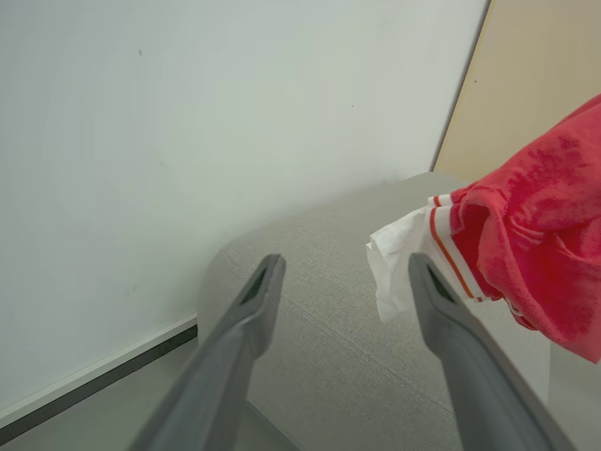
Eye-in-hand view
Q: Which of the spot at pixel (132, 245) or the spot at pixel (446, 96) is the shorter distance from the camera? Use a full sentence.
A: Out of the spot at pixel (132, 245) and the spot at pixel (446, 96), closest to the camera is the spot at pixel (132, 245).
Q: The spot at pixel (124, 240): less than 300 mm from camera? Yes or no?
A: No
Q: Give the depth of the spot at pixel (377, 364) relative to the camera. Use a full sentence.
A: From where the picture was taken, the spot at pixel (377, 364) is about 366 mm away.
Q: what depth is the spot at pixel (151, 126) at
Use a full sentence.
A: Measured from the camera, the spot at pixel (151, 126) is 511 mm away.
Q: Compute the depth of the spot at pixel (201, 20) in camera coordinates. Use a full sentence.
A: The distance from the camera to the spot at pixel (201, 20) comes out to 501 mm.
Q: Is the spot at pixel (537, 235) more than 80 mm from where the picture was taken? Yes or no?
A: Yes
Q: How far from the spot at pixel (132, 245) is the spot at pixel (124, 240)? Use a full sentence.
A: In the real scene, the spot at pixel (124, 240) and the spot at pixel (132, 245) are separated by 18 mm, point to point.
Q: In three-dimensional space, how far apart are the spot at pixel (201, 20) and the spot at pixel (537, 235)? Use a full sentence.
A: distance from the spot at pixel (201, 20) to the spot at pixel (537, 235) is roughly 556 mm
